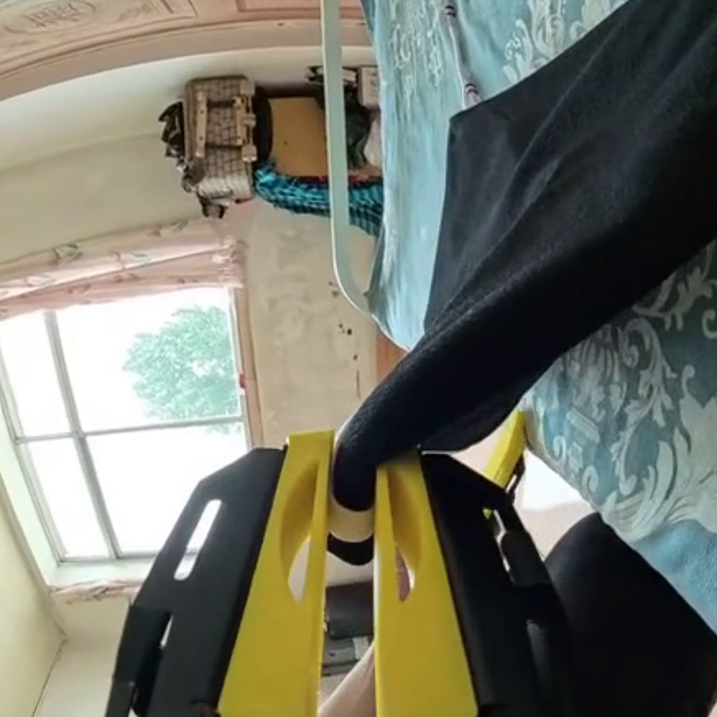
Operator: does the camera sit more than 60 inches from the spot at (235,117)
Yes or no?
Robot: yes
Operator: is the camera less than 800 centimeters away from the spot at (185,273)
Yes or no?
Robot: yes
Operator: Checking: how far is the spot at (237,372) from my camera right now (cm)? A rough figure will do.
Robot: 446 centimeters or so.
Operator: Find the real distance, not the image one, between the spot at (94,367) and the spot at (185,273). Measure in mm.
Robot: Roughly 1436 millimeters in a straight line.
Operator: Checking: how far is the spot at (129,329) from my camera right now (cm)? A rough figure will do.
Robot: It's 417 centimeters away.
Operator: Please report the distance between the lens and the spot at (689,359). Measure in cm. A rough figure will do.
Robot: Roughly 27 centimeters from the viewpoint.
